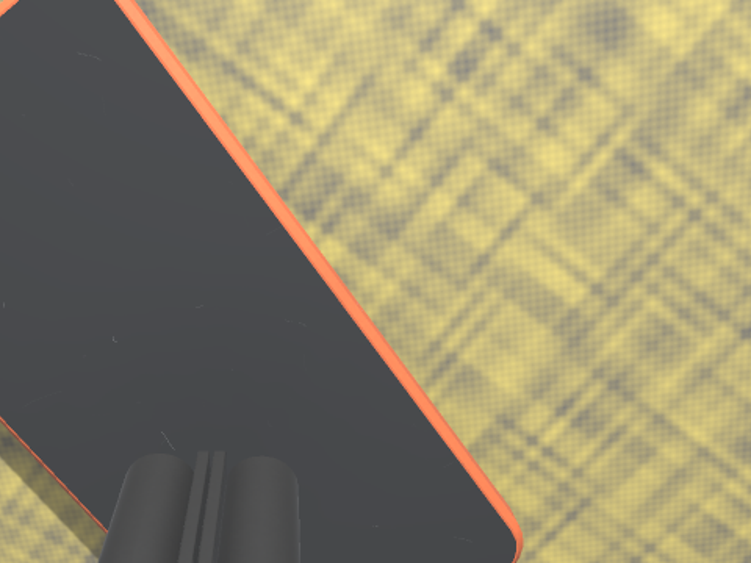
Operator: how much sideways and how much vertical for the gripper to target the phone
(Unit: metres) Digits only. Count right and down as positive.
Robot: (-0.016, -0.027)
Operator: Which of the spot at pixel (401, 382) and the spot at pixel (628, 319) is closer to the fingertips of the robot arm?
Robot: spot at pixel (401, 382)
Operator: whats the distance gripper tips -> the spot at pixel (488, 97)
(Unit: metres) Digits only.
Robot: 0.088
Operator: What's the distance to the phone from the camera position in metres? Digits only.
Robot: 0.148
